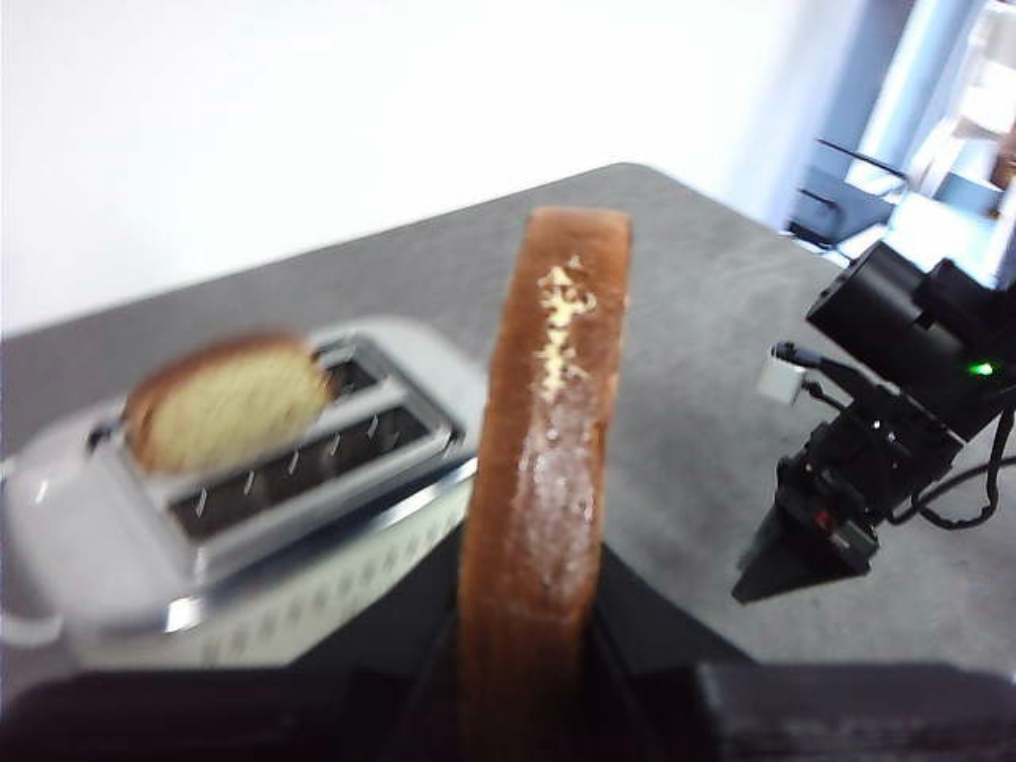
> The bread located at (242, 396) width in meters?
0.062 meters
> dist the toaster located at (227, 567) to the bread located at (242, 396) in meters?
0.099 meters
> Need depth of the toaster from the camera. In meters, please.
0.331 meters
